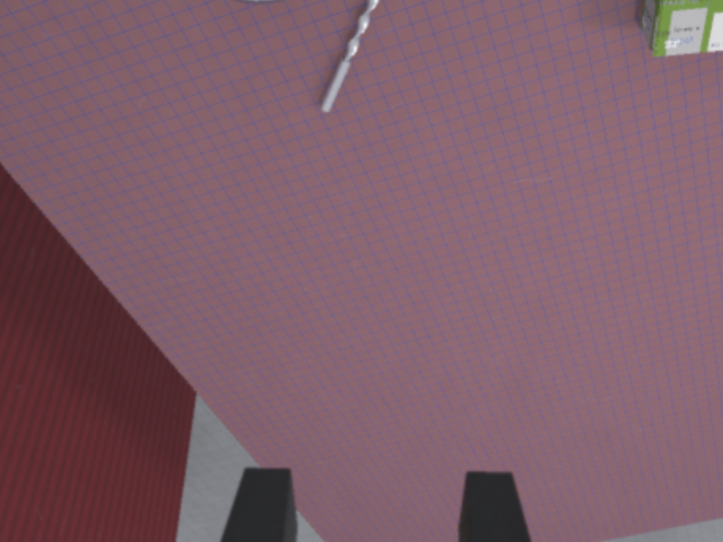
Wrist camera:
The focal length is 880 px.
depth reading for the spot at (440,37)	20.0 inches.
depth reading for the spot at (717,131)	21.9 inches.
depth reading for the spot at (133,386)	46.0 inches.
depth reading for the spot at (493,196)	23.4 inches.
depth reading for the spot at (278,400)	29.7 inches.
